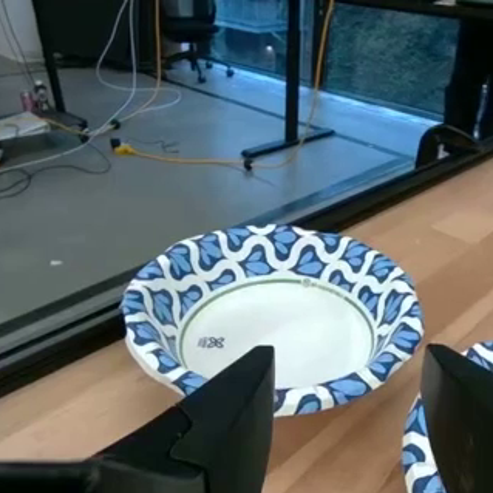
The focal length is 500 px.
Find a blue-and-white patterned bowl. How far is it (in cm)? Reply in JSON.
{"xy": [289, 288], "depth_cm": 37.1}
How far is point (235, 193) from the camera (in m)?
2.438
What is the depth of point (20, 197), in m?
2.309
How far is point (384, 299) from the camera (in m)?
0.328
